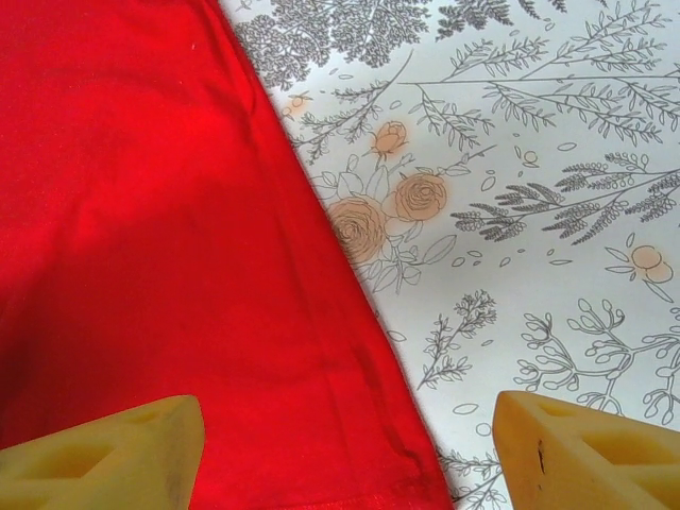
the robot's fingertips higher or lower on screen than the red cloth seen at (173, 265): Lower
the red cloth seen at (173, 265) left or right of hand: Left
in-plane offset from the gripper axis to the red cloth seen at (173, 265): Left: 10.5 cm; down: 4.3 cm
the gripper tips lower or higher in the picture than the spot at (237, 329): Lower
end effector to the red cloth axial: 16.2 cm
